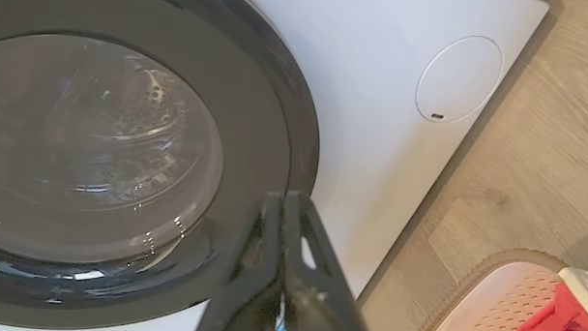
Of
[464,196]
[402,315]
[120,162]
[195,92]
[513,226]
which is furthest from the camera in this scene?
[402,315]

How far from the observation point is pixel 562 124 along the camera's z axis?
0.527 meters

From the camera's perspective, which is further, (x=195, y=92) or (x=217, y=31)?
(x=195, y=92)

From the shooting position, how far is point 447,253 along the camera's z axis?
25.83 inches

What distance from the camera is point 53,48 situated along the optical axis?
1.362ft

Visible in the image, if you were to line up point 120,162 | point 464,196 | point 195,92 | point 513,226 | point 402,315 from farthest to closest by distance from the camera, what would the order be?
point 402,315 > point 464,196 > point 513,226 > point 120,162 > point 195,92

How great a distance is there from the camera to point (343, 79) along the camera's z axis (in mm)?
500

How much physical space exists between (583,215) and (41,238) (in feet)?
1.928

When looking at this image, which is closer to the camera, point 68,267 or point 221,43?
point 221,43

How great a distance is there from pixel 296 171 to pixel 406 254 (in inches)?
11.85

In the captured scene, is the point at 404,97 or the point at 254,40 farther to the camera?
the point at 404,97

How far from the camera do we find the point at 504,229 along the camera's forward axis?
0.581 meters

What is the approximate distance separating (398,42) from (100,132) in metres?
0.326

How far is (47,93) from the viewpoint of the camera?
444 mm

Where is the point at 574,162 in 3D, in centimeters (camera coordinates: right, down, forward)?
(29.7, -0.4, 51.1)

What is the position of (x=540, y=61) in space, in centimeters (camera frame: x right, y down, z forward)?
(28.9, -12.3, 55.9)

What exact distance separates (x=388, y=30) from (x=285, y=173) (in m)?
0.183

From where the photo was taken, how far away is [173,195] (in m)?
0.559

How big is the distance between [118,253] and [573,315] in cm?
48.0

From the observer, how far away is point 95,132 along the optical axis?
0.488 m

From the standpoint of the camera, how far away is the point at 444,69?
0.530 m

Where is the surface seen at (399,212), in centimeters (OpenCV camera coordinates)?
(14.5, 6.4, 67.0)

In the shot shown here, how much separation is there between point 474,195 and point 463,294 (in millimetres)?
222
